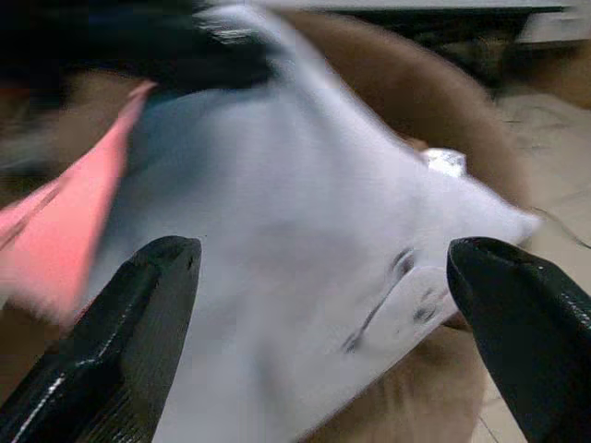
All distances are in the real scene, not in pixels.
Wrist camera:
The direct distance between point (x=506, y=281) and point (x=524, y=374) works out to 1.8 cm.
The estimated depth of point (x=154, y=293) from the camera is 7.1 cm.
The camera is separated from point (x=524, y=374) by 7.6 cm.
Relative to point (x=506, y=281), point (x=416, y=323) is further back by 15.2 cm.
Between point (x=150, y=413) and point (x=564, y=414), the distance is 7.7 cm.
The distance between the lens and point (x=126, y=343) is 6.1 cm.
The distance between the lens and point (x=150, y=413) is 7.3 cm.
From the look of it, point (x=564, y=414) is 6.8 cm from the camera.
